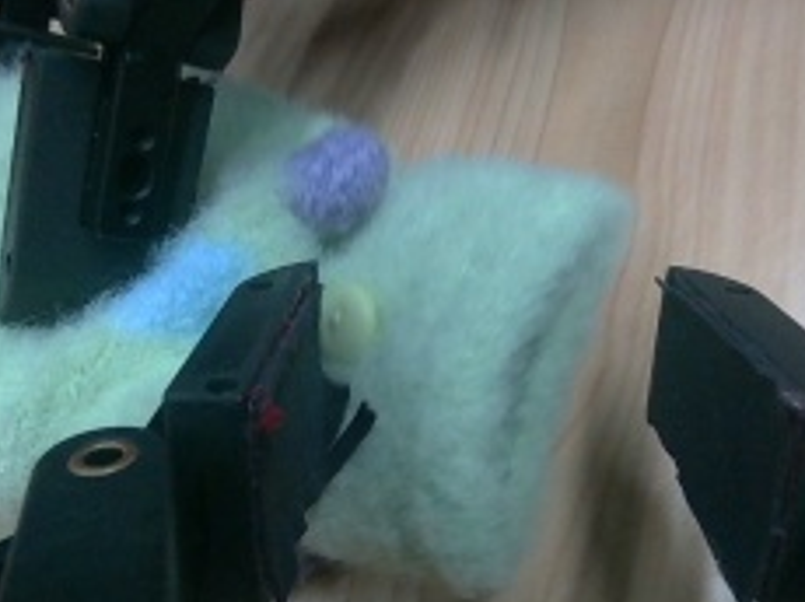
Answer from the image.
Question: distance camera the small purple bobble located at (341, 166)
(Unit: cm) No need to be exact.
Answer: 12 cm

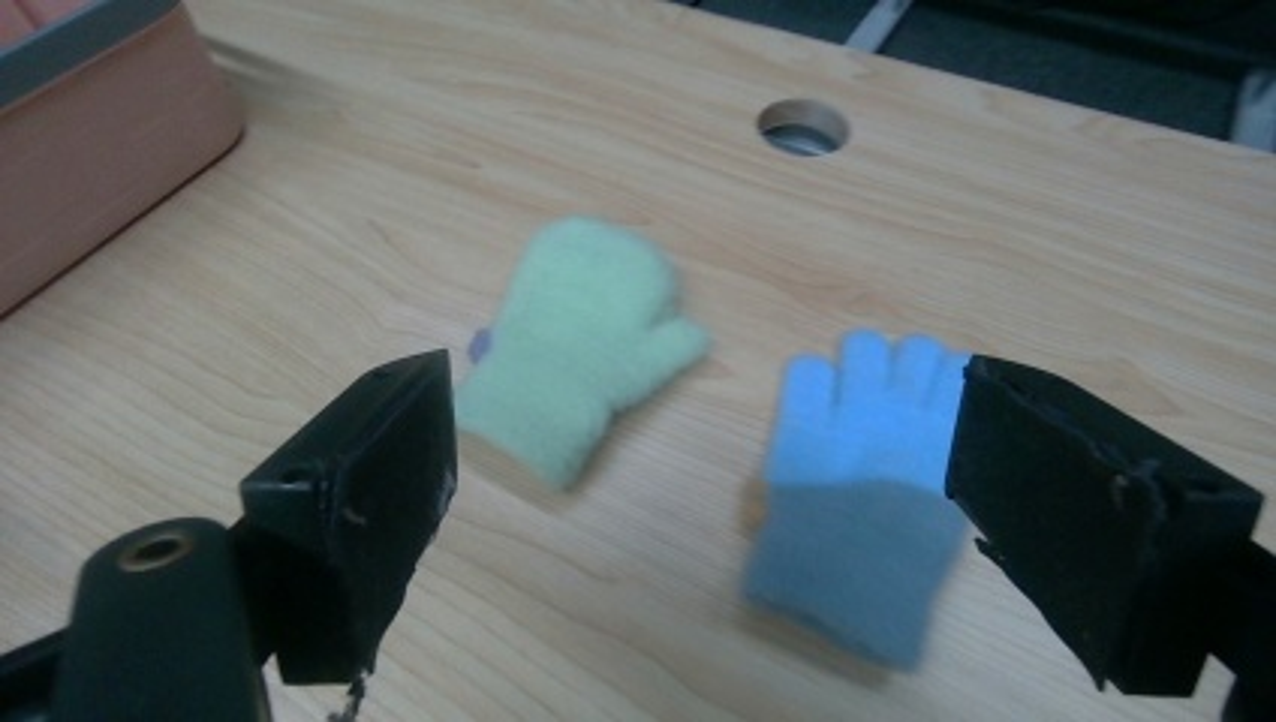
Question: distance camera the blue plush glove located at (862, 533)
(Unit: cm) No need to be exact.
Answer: 21 cm

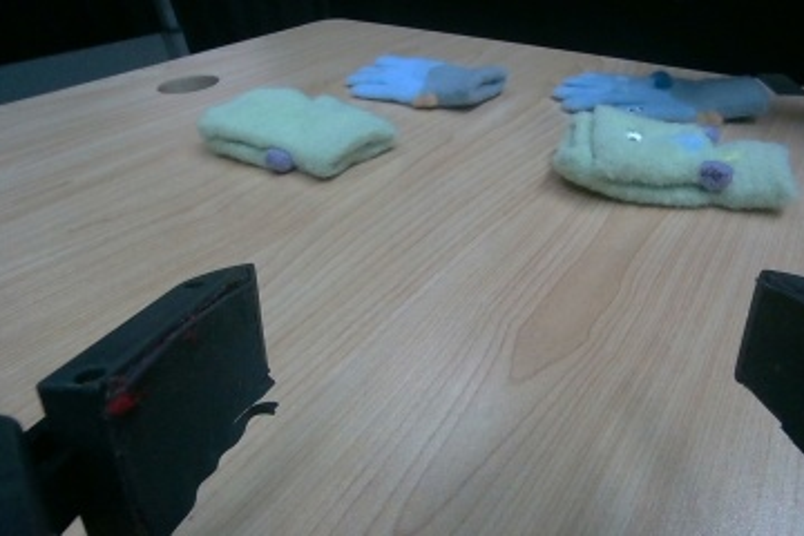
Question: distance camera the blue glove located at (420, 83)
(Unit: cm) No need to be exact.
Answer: 36 cm

